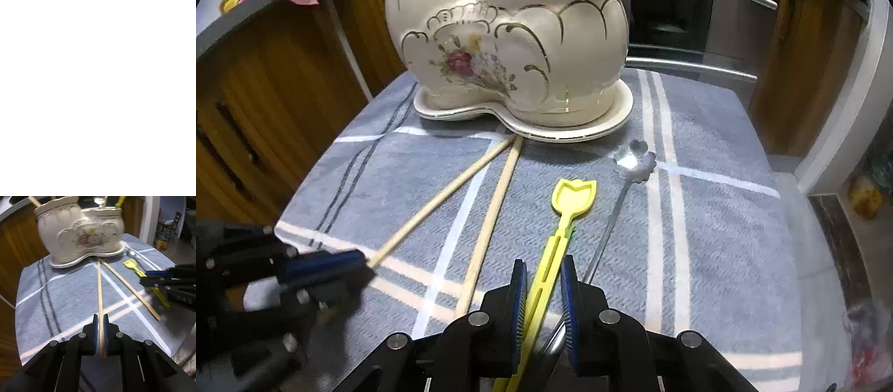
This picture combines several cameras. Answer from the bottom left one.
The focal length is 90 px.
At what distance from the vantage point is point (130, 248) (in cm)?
23.6

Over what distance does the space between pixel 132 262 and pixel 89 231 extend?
114mm

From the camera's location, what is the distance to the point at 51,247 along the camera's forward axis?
0.14m

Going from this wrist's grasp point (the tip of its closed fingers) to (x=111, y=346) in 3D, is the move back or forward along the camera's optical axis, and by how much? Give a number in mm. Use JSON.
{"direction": "back", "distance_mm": 63}

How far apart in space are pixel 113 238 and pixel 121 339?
0.551 feet

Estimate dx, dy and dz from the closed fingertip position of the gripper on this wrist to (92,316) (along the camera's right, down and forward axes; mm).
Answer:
(-11, -3, 4)

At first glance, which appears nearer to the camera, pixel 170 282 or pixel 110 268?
pixel 170 282

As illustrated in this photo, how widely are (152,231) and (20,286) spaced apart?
1360mm

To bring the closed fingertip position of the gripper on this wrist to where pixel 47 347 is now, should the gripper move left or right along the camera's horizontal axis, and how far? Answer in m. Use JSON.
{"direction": "left", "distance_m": 0.044}

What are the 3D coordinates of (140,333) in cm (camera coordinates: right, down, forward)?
(5.9, 5.6, 11.2)

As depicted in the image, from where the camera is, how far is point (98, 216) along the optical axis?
0.12m

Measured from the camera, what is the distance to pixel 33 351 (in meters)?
0.10

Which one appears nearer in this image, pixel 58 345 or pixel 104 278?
pixel 58 345

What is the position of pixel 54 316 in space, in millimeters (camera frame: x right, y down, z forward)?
(-70, 36, 136)

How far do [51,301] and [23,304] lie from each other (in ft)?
0.25

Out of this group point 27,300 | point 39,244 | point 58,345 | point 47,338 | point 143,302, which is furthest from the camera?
point 39,244

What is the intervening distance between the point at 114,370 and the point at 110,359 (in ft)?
0.06

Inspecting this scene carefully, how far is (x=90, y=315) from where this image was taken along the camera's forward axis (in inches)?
5.31

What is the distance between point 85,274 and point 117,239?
0.10 meters

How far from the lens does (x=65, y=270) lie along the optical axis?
196 millimetres

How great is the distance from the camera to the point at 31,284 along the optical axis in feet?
0.59

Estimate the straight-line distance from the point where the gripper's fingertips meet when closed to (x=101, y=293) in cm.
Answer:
4.4

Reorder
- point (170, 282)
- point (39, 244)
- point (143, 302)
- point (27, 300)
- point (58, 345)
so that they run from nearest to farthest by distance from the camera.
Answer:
point (58, 345), point (170, 282), point (143, 302), point (27, 300), point (39, 244)

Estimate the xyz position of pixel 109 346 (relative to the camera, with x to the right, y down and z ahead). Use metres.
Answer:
(0.009, 0.043, 0.068)

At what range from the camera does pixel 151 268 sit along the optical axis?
184 millimetres

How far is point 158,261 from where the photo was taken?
7.82 inches
